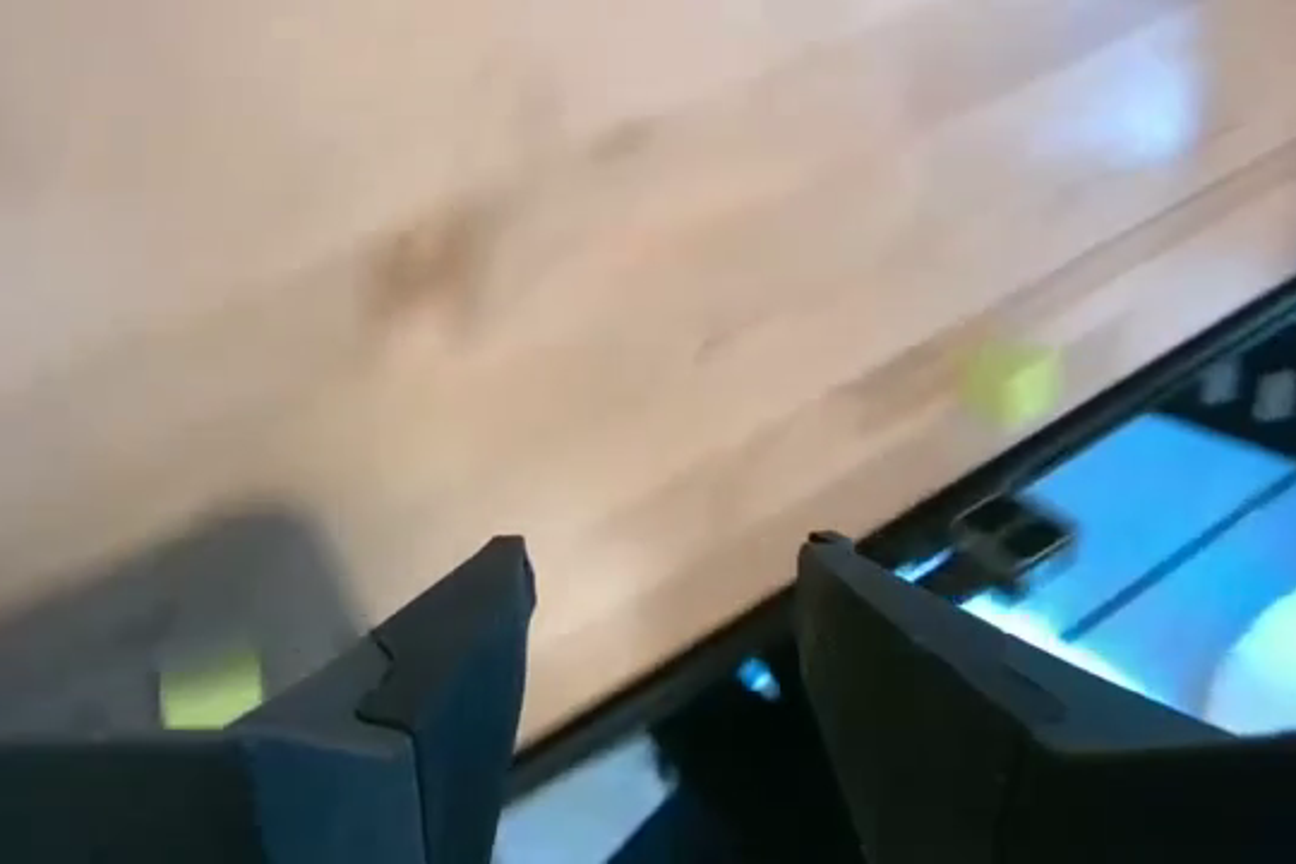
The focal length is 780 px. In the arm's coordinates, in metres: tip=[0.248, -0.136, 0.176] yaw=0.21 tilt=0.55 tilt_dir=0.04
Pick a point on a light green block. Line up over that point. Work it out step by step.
Light green block: pixel (214, 692)
Going straight down, the gripper lands at: (325, 305)
Error right in the image ≈ -0.057 m
Error up in the image ≈ -0.114 m
Image right, in the arm's axes = (cos(yaw), sin(yaw)) = (cos(0.21), sin(0.21)) = (0.978, 0.208)
Image up, in the arm's axes = (-sin(yaw), cos(yaw)) = (-0.208, 0.978)
Move = error right × image right + error up × image up = -0.057 × (0.978, 0.208) + (-0.114) × (-0.208, 0.978) = (-0.032, -0.123) m
Goal = tip + move = (0.248, -0.136) + (-0.032, -0.123) = (0.216, -0.259) m
Distance to move = √((-0.032)² + (-0.123)²) = 0.127 m
Lined up to begin with (within 0.02 m)? 0.127 ≥ 0.02, so no
